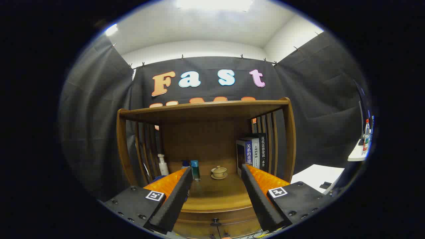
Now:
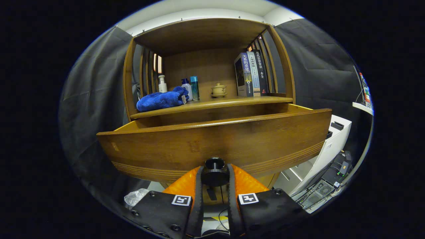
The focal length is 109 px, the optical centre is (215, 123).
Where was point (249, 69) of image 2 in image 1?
[252, 160]
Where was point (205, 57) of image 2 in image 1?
[206, 133]
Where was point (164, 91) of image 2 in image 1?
[165, 170]
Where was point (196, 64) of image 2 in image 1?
[197, 141]
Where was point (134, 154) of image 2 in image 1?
out of view
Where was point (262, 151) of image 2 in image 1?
out of view
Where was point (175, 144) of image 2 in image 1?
out of view
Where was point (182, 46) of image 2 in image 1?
[181, 121]
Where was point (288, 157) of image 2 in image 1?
out of view
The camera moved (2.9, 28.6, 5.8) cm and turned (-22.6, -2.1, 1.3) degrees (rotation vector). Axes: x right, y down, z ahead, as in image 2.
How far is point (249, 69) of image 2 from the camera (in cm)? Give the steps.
Match in image 1: (252, 160)
Lens distortion: too large to triangulate
Estimated depth: about 41.9 cm
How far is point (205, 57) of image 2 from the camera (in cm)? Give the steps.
Match in image 1: (206, 133)
Lens distortion: too large to triangulate
Estimated depth: about 56.0 cm
